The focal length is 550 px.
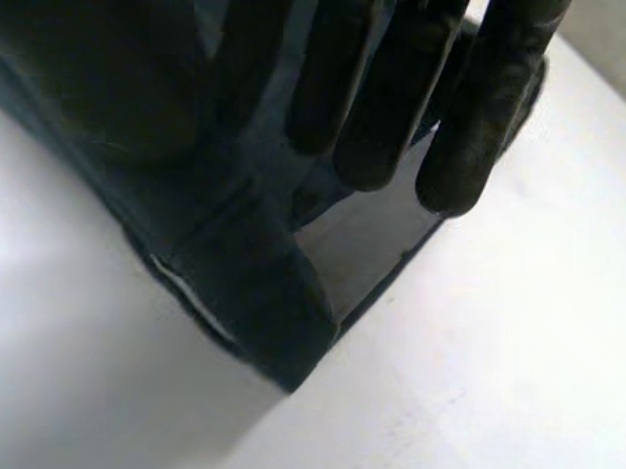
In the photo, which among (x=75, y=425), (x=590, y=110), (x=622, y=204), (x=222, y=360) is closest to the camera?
(x=75, y=425)

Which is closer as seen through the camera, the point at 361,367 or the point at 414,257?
the point at 361,367

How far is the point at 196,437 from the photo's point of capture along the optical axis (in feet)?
0.578

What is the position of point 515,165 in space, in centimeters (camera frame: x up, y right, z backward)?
(4.9, 14.2, -39.2)

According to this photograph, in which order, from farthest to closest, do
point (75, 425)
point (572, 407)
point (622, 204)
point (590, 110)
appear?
1. point (590, 110)
2. point (622, 204)
3. point (572, 407)
4. point (75, 425)

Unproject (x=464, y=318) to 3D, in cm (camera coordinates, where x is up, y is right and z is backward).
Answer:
(-4.1, 7.4, -27.5)

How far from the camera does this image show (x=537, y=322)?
30.3cm

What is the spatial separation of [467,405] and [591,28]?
560 millimetres

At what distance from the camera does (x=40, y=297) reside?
175 millimetres

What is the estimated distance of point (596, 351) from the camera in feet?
1.034

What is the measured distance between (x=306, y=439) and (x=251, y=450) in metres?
0.022

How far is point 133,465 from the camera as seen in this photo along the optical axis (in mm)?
162

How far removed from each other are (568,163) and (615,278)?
0.110 m

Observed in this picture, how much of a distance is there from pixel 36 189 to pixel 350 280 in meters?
0.136

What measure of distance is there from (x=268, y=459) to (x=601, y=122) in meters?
0.499

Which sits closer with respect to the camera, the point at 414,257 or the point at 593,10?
the point at 414,257

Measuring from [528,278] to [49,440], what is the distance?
0.261m

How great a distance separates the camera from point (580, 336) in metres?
0.316

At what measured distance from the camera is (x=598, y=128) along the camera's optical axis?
1.728 ft

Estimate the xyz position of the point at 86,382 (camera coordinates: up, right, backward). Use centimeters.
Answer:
(-4.6, -7.1, -16.8)

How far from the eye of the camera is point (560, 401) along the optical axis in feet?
0.907

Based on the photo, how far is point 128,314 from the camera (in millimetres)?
187

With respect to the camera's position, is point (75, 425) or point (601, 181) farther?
point (601, 181)
